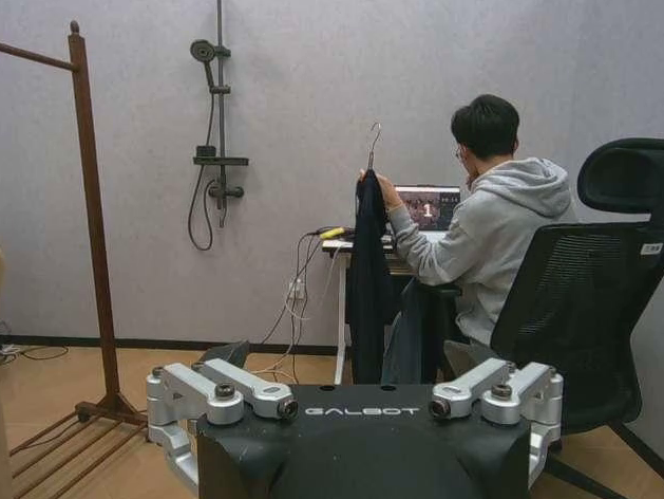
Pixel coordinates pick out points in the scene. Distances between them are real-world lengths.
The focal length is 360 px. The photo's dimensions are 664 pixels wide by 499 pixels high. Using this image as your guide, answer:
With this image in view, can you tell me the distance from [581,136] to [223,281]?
209.4 centimetres

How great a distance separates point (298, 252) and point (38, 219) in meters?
1.564

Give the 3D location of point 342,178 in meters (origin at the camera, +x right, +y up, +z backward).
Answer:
(0.062, 0.395, -2.035)

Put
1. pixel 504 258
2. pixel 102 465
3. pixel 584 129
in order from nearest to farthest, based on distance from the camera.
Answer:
pixel 504 258 < pixel 102 465 < pixel 584 129

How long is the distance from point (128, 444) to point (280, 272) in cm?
108.6

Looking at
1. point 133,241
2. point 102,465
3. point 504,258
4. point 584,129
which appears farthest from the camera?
point 133,241

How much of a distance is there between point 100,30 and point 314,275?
69.91 inches

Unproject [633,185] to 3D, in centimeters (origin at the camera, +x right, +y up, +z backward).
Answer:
(67.5, 14.3, -80.7)

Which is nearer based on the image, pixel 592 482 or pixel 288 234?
pixel 592 482

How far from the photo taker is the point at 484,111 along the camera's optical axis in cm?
109.1

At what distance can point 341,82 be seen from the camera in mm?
1951

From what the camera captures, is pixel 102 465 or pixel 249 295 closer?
pixel 102 465

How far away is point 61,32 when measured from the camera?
195.4 centimetres

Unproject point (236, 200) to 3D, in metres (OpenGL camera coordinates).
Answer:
(-0.539, 0.279, -2.083)

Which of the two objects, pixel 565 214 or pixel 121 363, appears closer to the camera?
pixel 565 214

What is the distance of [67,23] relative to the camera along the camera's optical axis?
1.929 metres

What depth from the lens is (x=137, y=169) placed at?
6.804ft

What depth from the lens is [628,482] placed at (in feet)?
4.305

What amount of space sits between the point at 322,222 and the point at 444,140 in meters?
0.804

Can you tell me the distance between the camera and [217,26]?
188.1 centimetres

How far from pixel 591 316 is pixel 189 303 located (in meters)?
1.989

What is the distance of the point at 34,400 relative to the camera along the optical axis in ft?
5.721

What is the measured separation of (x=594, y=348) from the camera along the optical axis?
3.476ft
